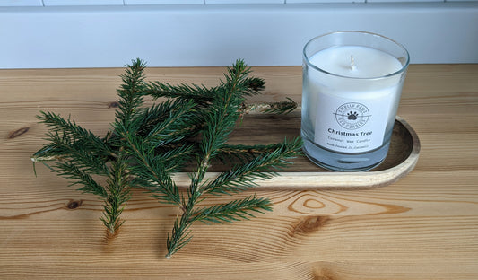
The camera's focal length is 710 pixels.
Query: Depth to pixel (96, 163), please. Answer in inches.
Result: About 21.7 in.
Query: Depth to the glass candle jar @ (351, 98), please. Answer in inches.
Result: About 20.9 in.
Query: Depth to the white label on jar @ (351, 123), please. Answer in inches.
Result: About 21.3 in.
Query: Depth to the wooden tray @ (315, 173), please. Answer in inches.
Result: About 22.3 in.
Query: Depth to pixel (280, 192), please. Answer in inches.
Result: About 22.6 in.
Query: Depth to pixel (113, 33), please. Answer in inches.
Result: About 28.3 in.
